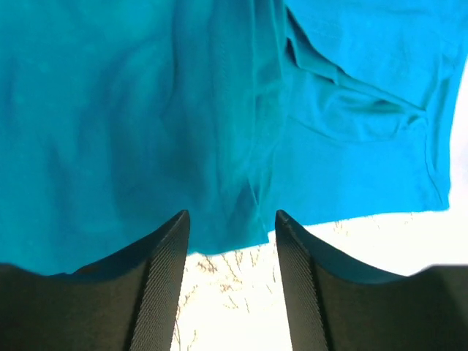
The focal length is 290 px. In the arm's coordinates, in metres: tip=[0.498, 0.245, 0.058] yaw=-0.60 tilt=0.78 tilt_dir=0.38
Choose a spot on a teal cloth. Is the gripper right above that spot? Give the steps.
Teal cloth: pixel (231, 112)
Going straight down, the gripper lands at: (213, 202)
Gap right in the image ≈ 0.007 m
Gap up in the image ≈ 0.051 m
Image right, in the arm's axes = (cos(yaw), sin(yaw)) = (cos(-0.60), sin(-0.60)) = (0.825, -0.565)
Image up, in the arm's axes = (-sin(yaw), cos(yaw)) = (0.565, 0.825)
Move = gap right × image right + gap up × image up = 0.007 × (0.825, -0.565) + 0.051 × (0.565, 0.825) = (0.035, 0.038) m
New position = tip + move = (0.498, 0.245) + (0.035, 0.038) = (0.533, 0.283) m
Length of the move = √(0.035² + 0.038²) = 0.052 m
Lined up (within 0.02 m)? 0.052 ≥ 0.02, so no
